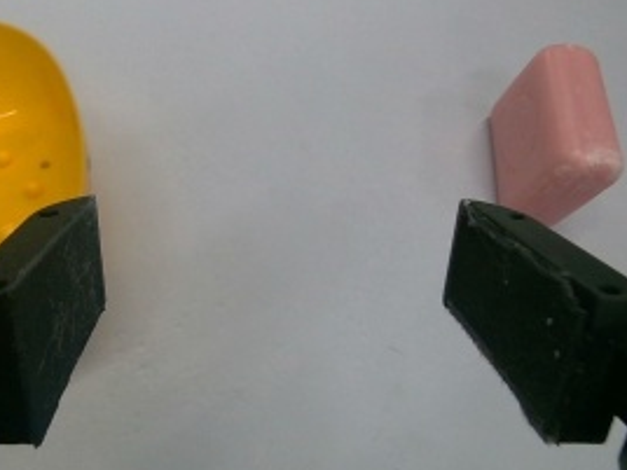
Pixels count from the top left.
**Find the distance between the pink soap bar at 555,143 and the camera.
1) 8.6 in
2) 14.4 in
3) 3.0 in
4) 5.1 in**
1

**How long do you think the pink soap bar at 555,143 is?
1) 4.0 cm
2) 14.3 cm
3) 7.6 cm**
3

